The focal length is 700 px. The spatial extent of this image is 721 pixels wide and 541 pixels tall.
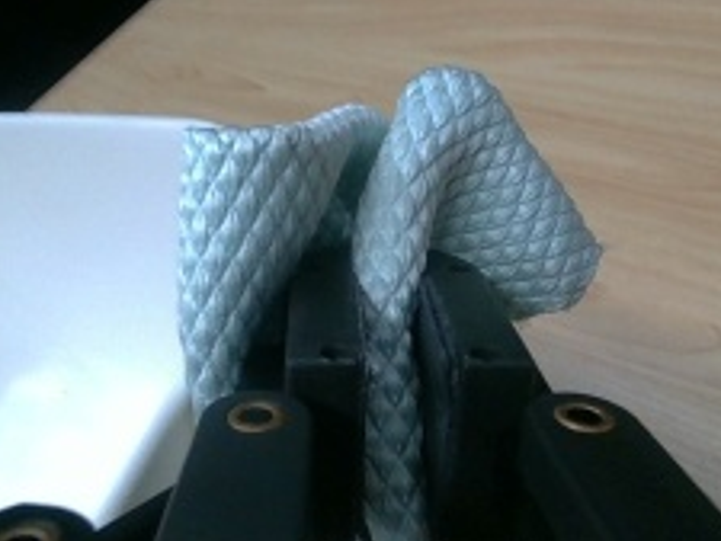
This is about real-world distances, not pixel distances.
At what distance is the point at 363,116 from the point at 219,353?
0.141 feet

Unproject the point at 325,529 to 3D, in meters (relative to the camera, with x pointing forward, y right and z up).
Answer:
(0.079, -0.004, -0.030)

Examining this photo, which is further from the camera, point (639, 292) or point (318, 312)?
point (639, 292)

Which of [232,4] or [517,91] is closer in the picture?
[517,91]

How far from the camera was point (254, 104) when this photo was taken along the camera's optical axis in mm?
417

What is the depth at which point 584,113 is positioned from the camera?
306mm

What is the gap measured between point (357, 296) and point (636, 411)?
0.155 m

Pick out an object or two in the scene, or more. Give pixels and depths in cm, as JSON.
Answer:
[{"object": "pale blue-grey cloth", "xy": [434, 168], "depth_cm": 9.7}]

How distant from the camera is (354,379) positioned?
2.98 inches

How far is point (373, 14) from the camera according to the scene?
1.414 ft

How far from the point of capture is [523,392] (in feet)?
0.249

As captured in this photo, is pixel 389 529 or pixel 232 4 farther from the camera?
pixel 232 4

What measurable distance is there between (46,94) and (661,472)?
0.597m

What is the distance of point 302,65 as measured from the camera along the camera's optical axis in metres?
0.424

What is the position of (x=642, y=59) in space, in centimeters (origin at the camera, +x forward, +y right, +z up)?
(31.5, 12.3, 9.3)

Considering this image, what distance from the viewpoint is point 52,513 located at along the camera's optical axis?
0.194 feet

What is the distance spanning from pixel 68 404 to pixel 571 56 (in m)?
0.283

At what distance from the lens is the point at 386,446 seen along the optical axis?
0.086 meters
